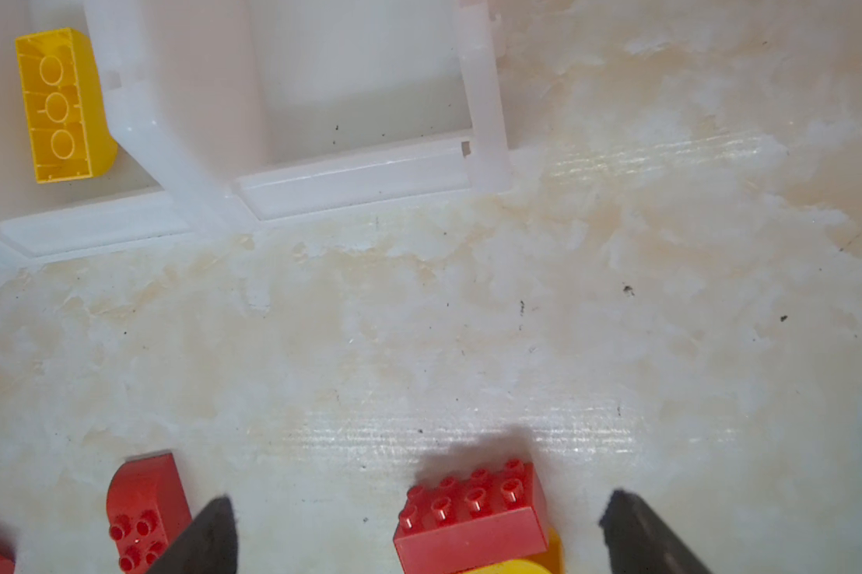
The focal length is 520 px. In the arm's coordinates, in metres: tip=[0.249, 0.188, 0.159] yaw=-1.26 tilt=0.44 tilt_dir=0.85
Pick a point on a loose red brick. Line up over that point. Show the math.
Loose red brick: pixel (467, 533)
Spot straight below the gripper: (490, 314)
Error right in the picture ≈ -0.006 m
Error up in the picture ≈ -0.080 m
Picture right, in the arm's axes = (cos(yaw), sin(yaw)) = (cos(-1.26), sin(-1.26)) = (0.306, -0.952)
Picture up, in the arm's axes = (-sin(yaw), cos(yaw)) = (0.952, 0.306)
Move = error right × picture right + error up × picture up = -0.006 × (0.306, -0.952) + (-0.080) × (0.952, 0.306) = (-0.078, -0.019) m
Target = tip + move = (0.249, 0.188) + (-0.078, -0.019) = (0.171, 0.169) m
Distance to move = √((-0.078)² + (-0.019)²) = 0.080 m
Already lined up (within 0.02 m)? 0.080 ≥ 0.02, so no
